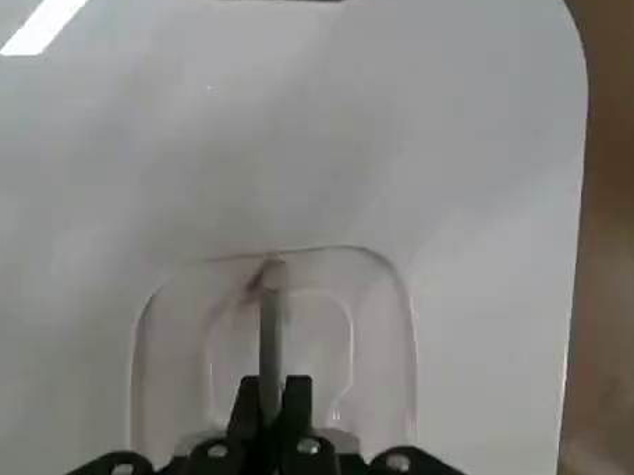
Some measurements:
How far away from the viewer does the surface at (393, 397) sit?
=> 19.0 cm
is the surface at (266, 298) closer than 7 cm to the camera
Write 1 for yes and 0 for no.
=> 0
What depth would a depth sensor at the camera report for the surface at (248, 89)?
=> 14.4 cm
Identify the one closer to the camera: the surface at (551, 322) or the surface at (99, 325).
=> the surface at (99, 325)
